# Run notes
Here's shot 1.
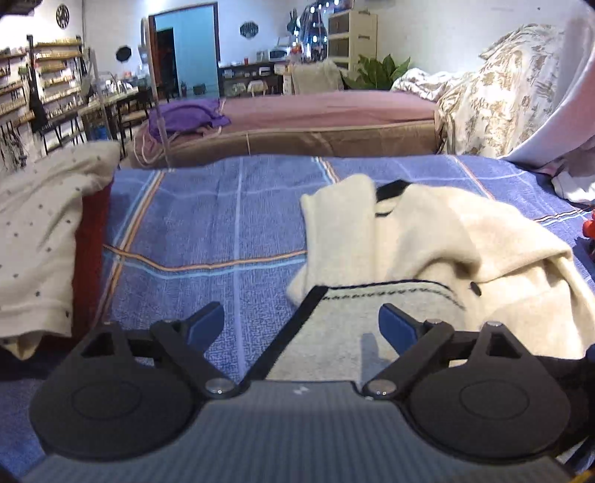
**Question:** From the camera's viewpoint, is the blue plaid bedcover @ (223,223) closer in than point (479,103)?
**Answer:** Yes

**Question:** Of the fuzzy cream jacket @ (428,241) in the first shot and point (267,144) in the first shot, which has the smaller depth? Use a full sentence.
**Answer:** Of the fuzzy cream jacket @ (428,241) in the first shot and point (267,144) in the first shot, the one in front from the camera's view is the fuzzy cream jacket @ (428,241) in the first shot.

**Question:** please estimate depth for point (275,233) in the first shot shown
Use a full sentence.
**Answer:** Seen from the camera, point (275,233) in the first shot shown lies at a depth of 14.2in.

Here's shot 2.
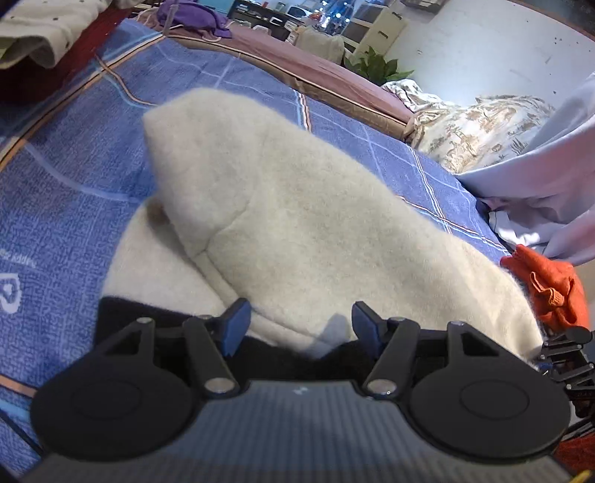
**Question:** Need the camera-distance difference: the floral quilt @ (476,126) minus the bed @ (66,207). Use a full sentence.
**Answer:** Relative to the camera, the floral quilt @ (476,126) is deeper than the bed @ (66,207) by 31.0in.

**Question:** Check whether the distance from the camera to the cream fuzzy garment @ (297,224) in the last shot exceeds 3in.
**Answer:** Yes

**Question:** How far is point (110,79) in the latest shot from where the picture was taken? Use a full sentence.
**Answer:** The z-distance from the camera to point (110,79) in the latest shot is 8.9in.

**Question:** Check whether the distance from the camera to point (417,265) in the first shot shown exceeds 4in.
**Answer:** Yes

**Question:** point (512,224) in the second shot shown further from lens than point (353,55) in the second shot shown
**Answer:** No

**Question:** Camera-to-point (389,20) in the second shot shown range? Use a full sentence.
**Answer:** Point (389,20) in the second shot shown appears at a camera distance of 75.8in.

